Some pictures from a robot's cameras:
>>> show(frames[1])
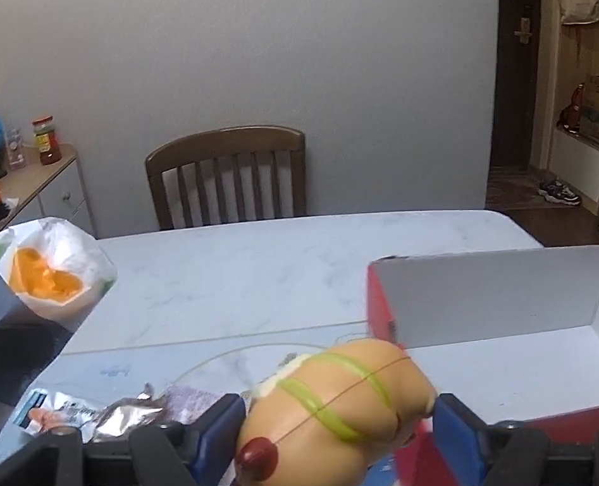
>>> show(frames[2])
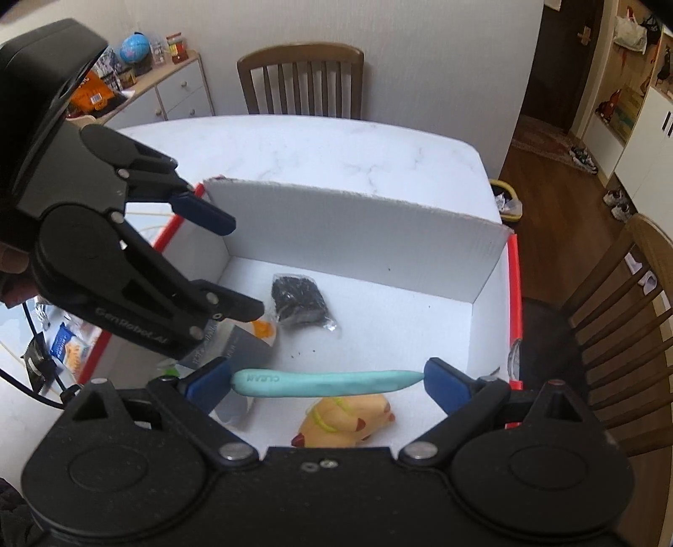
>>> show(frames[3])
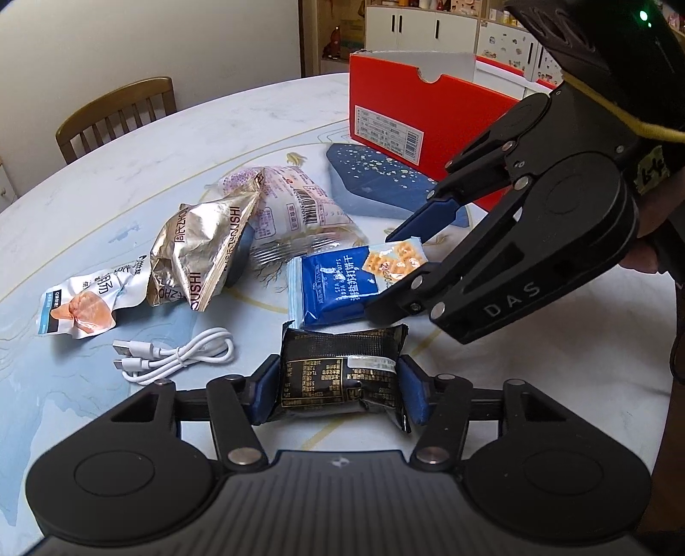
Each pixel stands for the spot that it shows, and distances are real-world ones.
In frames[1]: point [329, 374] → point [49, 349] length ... 12.5 centimetres
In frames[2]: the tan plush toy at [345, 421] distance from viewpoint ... 20.2 centimetres
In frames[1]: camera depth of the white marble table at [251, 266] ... 66.2 centimetres
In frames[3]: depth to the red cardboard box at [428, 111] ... 25.9 centimetres
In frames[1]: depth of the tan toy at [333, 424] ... 12.0 centimetres
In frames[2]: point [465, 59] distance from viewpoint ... 79.8 centimetres
